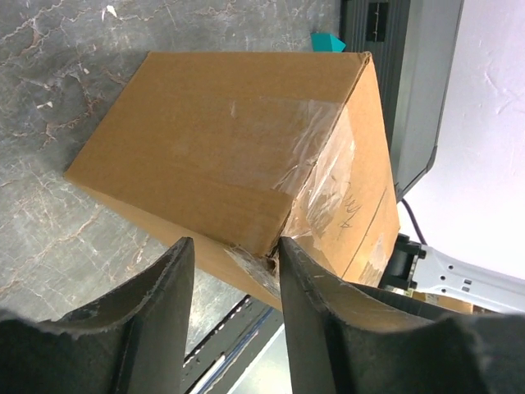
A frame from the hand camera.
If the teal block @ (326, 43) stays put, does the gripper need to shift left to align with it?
nope
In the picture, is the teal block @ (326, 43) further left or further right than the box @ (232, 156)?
right
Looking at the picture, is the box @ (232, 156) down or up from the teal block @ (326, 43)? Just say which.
down
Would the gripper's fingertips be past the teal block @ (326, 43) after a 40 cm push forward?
yep
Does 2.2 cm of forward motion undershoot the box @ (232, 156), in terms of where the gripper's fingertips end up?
yep
